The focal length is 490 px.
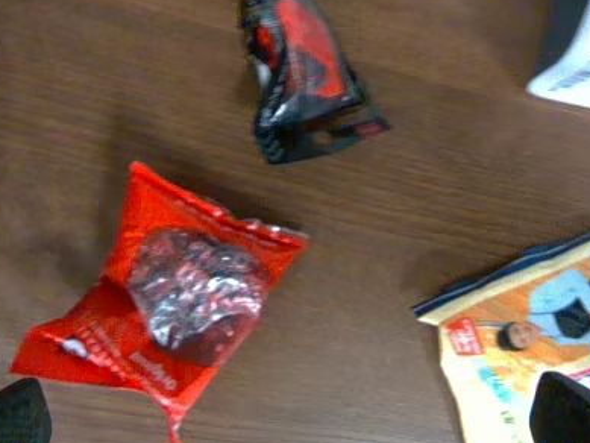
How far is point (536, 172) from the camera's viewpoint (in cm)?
31.9

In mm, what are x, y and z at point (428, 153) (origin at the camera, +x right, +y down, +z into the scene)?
(85, -43, 314)

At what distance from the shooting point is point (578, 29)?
25.8 centimetres

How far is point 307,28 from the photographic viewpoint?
271mm

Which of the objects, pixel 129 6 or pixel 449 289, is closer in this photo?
pixel 129 6

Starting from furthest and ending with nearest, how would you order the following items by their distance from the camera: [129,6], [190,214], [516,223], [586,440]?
[516,223], [129,6], [190,214], [586,440]

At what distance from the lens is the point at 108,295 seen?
0.922 feet

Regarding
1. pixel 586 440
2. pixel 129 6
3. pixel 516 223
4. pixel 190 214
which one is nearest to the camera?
pixel 586 440

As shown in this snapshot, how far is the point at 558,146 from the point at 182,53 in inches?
9.69

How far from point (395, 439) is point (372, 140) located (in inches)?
7.85

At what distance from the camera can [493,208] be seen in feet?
1.049

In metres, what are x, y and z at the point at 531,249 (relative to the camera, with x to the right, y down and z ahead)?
(0.155, 0.018, 0.322)

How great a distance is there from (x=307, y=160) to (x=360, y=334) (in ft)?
0.388

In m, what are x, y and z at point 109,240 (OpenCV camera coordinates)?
(-0.116, 0.012, 0.307)

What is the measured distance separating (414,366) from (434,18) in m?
0.223

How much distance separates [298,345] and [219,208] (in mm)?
105

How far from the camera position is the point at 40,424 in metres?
0.092

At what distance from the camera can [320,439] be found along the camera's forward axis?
0.326 m

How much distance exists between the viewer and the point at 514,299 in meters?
0.310

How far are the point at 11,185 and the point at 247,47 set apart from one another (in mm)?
168

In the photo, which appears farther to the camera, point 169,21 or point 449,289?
point 449,289

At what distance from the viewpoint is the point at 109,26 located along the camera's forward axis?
297 millimetres
